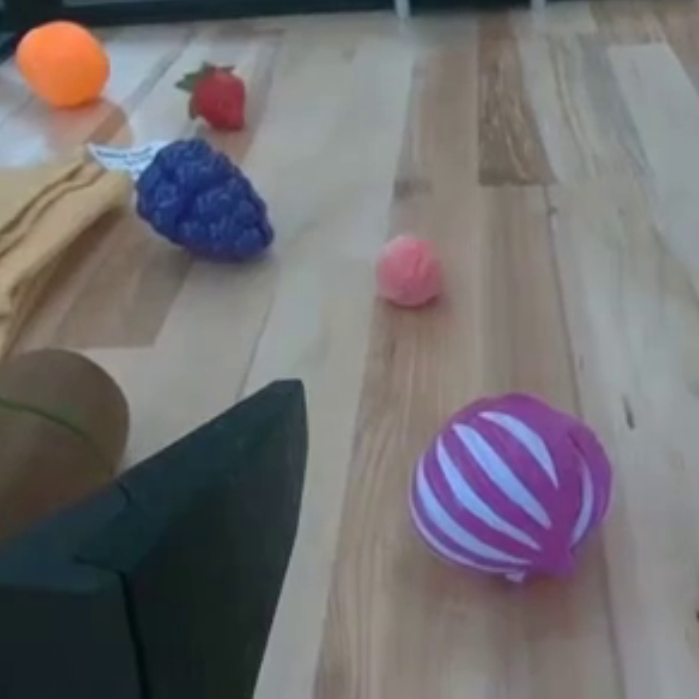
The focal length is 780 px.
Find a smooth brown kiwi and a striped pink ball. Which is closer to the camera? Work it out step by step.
Smooth brown kiwi: pixel (29, 444), depth ≈ 21.7 cm
Striped pink ball: pixel (513, 470), depth ≈ 19.3 cm
Depths: 19.3 < 21.7
Closer: striped pink ball
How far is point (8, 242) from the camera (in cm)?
32.9
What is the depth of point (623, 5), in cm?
60.3
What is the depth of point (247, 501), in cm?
8.1
